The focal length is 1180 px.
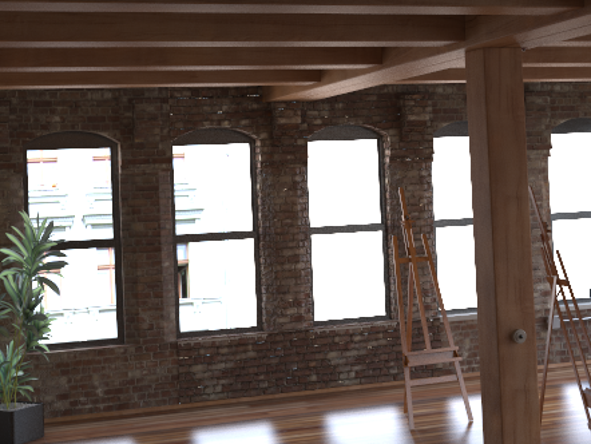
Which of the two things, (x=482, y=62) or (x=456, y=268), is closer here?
(x=482, y=62)

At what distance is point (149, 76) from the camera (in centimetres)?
1012

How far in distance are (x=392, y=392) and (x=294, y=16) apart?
236 inches

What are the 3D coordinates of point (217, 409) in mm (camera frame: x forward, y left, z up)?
(12020, 776, -1864)

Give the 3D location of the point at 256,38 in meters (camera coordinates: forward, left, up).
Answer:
(7.36, 0.25, 1.15)

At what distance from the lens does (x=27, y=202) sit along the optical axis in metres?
11.9

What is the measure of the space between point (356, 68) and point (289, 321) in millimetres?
3670

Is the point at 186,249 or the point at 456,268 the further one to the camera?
the point at 456,268

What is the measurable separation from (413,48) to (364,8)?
2562 millimetres

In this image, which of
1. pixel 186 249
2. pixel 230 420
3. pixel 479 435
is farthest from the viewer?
pixel 186 249

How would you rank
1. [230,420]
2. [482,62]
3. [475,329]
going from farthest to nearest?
[475,329]
[230,420]
[482,62]

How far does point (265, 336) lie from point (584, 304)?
3849 millimetres

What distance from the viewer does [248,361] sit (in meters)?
12.4

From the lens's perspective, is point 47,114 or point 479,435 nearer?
point 479,435

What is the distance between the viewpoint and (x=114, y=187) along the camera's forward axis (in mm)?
12106

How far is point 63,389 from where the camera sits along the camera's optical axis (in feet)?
38.9

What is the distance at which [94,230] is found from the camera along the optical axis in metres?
12.1

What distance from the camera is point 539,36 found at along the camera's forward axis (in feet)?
24.2

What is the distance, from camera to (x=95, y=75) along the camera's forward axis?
998cm

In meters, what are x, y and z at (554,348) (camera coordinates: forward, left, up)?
(13.55, -2.95, -1.44)

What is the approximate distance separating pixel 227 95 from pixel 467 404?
3.98 m

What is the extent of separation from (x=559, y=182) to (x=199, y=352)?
4.68 metres

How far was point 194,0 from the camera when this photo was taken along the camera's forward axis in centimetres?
574
